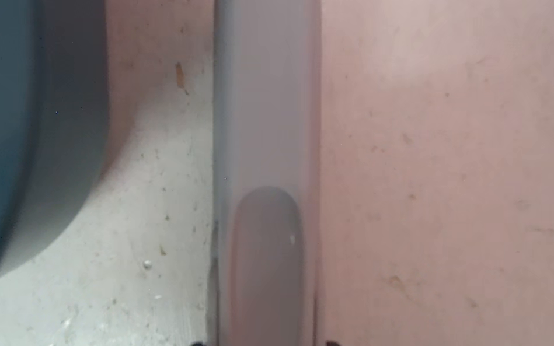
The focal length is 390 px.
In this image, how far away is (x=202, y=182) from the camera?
11.9 cm

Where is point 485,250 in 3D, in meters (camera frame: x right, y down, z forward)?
(0.061, 0.021, 0.120)

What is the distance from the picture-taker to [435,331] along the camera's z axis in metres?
0.120

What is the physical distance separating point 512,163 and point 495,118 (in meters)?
0.013

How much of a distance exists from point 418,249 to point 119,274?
0.090 meters

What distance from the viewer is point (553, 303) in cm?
12.0

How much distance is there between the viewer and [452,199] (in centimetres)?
11.9

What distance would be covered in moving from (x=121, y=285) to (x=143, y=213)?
2.1 centimetres

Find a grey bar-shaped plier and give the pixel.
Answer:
[268,97]

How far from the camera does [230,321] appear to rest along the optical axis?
0.264 feet

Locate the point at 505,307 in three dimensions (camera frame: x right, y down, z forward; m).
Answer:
(0.067, 0.036, 0.120)

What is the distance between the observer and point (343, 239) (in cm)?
11.9

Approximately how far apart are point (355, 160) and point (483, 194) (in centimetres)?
3.9

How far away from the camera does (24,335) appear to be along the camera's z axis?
120 mm

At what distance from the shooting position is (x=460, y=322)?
0.394ft
